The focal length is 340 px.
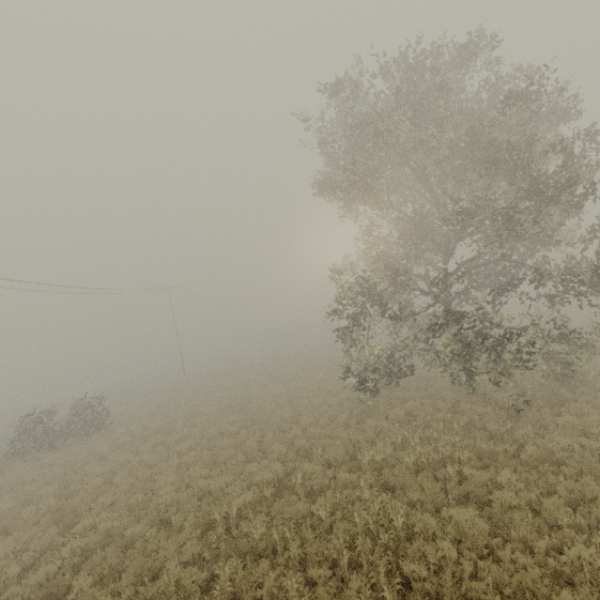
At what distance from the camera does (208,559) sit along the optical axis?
751 cm

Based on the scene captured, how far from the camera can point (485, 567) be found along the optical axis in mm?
5931

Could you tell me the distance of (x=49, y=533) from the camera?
1039 cm

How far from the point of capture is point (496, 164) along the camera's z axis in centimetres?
1000

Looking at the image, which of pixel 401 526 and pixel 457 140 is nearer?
pixel 401 526

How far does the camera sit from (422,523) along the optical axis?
23.2 feet

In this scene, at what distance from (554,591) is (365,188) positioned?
40.5 feet

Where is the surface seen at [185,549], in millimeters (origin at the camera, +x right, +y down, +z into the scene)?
(-2841, 6240, 8369)

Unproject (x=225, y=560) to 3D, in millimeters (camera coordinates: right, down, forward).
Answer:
(-1667, 5875, 7484)

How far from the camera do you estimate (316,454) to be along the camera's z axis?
12.6 m

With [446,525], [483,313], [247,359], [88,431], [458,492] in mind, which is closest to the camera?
[446,525]

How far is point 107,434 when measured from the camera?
2191 centimetres

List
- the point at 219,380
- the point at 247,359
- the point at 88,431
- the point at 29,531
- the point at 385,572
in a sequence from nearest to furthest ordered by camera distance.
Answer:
the point at 385,572 → the point at 29,531 → the point at 88,431 → the point at 219,380 → the point at 247,359

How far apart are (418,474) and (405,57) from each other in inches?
549

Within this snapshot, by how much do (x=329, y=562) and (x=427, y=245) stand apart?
47.0 ft

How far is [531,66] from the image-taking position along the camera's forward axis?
1286 cm

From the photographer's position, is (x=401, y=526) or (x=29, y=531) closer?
(x=401, y=526)

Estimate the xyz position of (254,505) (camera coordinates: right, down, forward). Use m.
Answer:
(-1.33, 6.04, 9.82)

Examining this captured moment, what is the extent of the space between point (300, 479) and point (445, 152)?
11502mm

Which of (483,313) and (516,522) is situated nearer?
(516,522)

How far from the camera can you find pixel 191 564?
25.7ft
